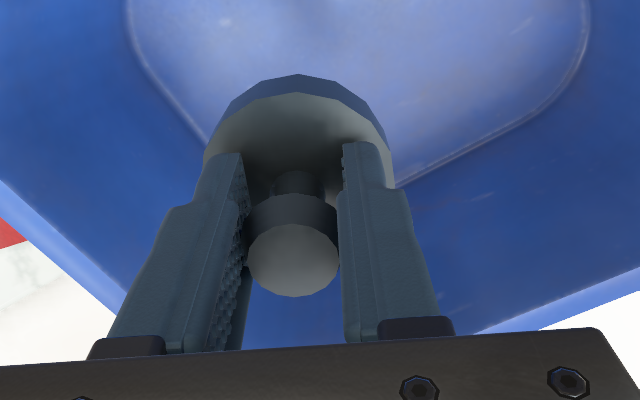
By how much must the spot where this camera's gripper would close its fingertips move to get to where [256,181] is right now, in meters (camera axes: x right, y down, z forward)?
(-0.013, -0.002, 0.001)

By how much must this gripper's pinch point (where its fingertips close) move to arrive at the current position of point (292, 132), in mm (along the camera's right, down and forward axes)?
(-1, -16, -6)

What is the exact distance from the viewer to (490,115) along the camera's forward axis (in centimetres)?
36.2

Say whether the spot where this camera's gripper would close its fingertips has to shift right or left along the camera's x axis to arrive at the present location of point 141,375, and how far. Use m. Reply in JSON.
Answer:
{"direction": "left", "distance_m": 0.017}

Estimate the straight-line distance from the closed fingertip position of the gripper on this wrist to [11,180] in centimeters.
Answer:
15.5

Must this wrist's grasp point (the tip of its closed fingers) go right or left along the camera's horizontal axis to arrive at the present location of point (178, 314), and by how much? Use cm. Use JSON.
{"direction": "left", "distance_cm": 1.9}

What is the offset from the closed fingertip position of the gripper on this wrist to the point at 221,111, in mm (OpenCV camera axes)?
(-65, -61, 206)

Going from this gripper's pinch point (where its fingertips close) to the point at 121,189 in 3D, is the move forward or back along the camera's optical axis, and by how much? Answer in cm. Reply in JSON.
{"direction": "forward", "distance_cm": 13.0}

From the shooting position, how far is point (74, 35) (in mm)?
279

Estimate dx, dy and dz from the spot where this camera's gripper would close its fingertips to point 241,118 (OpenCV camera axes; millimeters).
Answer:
(-16, -21, -6)

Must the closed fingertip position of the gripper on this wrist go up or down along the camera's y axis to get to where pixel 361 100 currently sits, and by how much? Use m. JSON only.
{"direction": "up", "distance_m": 0.029}

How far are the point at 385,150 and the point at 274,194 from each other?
3.8 centimetres

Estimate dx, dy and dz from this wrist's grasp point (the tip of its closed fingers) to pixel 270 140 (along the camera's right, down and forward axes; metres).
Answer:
(-0.008, -0.014, -0.005)

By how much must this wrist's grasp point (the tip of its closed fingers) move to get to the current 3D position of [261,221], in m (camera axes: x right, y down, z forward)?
(-0.008, 0.010, -0.029)

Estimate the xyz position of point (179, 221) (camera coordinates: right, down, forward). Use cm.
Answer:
(-3.3, 0.5, 11.5)

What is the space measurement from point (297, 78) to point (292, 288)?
0.067m

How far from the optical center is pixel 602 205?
0.933 feet

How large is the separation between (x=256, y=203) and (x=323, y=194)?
0.023 metres

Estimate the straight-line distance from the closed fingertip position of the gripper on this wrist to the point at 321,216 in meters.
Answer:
0.031

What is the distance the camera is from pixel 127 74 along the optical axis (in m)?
0.325
